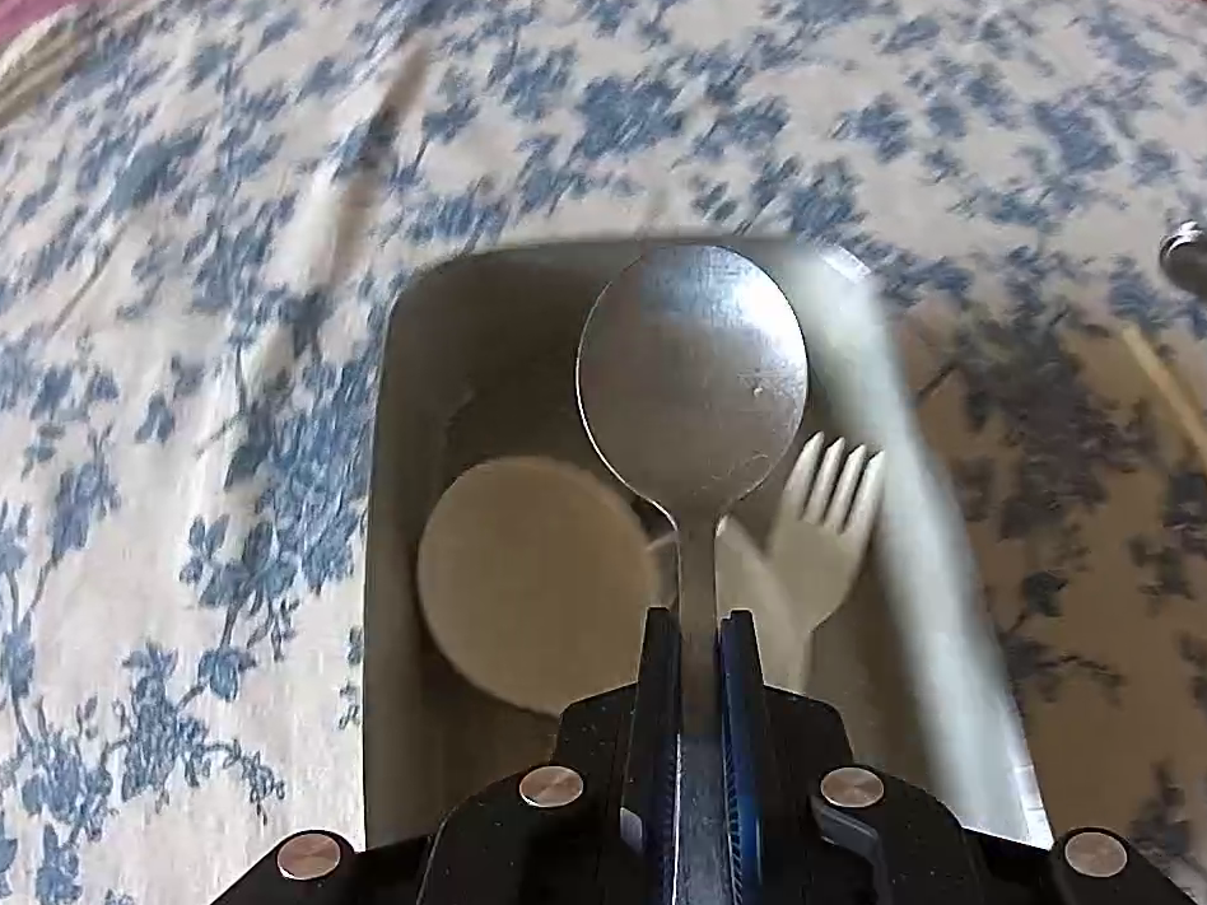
**How far does the fork extend at its longest?**
0.045 meters

**will need to grip the fork, how wide is it**
0.025 meters

**which is nearer, the spoon at <690, 369> or the fork**
The spoon

**The pale chopstick at <1143, 351> — depth?**
0.269 meters

